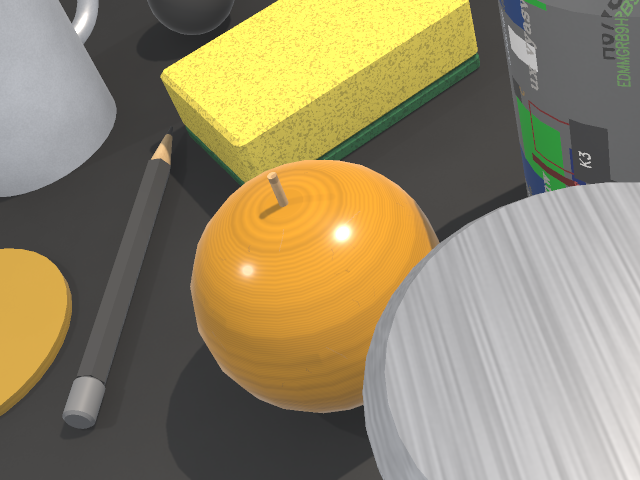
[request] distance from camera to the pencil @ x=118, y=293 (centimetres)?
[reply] 31.0cm
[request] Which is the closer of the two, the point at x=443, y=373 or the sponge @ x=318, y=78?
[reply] the point at x=443, y=373
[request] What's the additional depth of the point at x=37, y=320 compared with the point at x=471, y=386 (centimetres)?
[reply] 20.8cm
